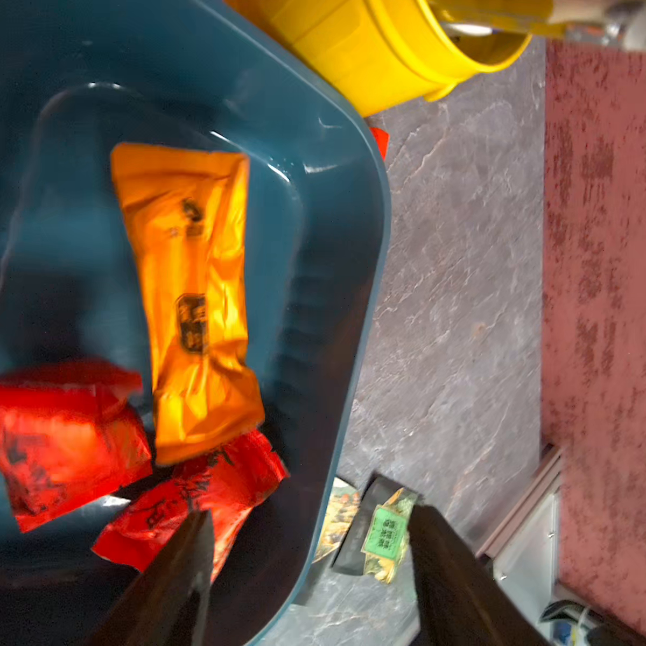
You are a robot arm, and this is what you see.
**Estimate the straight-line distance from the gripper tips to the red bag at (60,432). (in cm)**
9.8

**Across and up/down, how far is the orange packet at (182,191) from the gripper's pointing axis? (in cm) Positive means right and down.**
[-5.5, -6.4]

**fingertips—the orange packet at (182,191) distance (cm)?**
13.0

